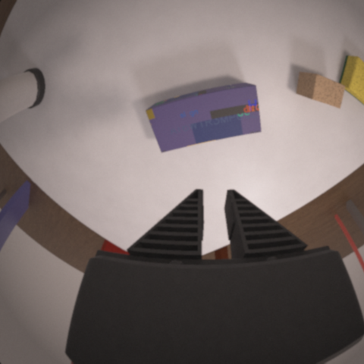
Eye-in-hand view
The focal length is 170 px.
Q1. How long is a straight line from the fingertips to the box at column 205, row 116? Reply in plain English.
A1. Measured at the fingertips, my distance to the box at column 205, row 116 is 14.5 cm.

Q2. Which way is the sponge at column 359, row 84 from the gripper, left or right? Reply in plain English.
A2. Horizontally, the sponge at column 359, row 84 is offset from the gripper to the right.

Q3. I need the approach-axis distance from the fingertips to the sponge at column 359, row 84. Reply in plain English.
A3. Only counting the approach direction, the sponge at column 359, row 84 is forward of the fingertip plane by 16.8 cm.

